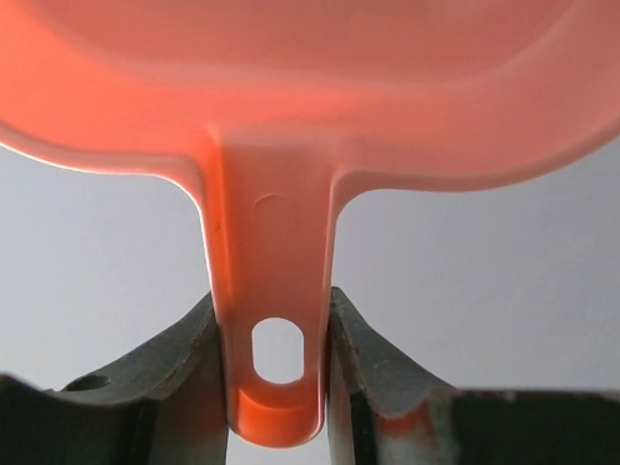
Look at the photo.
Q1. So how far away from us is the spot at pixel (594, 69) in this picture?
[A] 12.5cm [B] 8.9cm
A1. [B] 8.9cm

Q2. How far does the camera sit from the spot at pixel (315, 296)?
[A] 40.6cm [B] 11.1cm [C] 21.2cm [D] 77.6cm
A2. [B] 11.1cm

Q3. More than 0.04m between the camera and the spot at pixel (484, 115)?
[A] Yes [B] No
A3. [A] Yes

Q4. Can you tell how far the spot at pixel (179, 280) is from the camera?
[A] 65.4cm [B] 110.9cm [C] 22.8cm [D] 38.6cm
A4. [D] 38.6cm

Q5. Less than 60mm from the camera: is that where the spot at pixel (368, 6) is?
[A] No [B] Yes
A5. [A] No

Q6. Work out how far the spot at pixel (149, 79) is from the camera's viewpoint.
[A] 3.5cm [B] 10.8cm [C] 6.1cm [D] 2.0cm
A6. [B] 10.8cm

